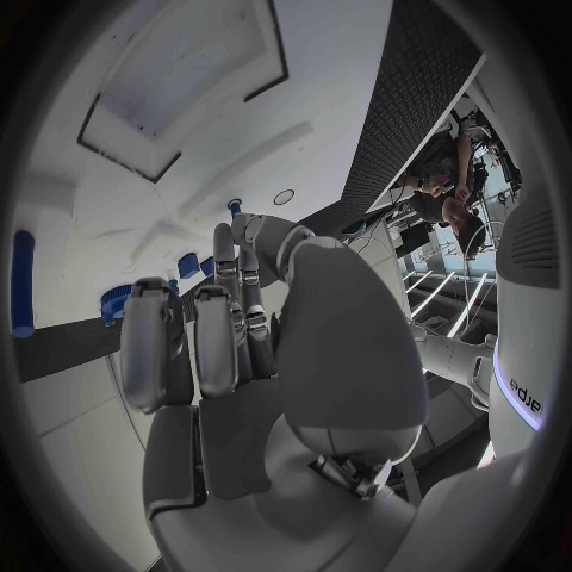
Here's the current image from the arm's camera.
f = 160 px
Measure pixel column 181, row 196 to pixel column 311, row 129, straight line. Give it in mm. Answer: Just about 96 mm.
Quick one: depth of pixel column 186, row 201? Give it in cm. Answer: It's 9.8 cm away.
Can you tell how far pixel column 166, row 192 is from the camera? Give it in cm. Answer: Depth: 8.0 cm.
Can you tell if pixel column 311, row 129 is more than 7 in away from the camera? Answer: nope
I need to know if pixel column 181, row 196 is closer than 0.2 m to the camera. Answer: yep
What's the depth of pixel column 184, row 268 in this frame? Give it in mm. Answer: It's about 157 mm away.
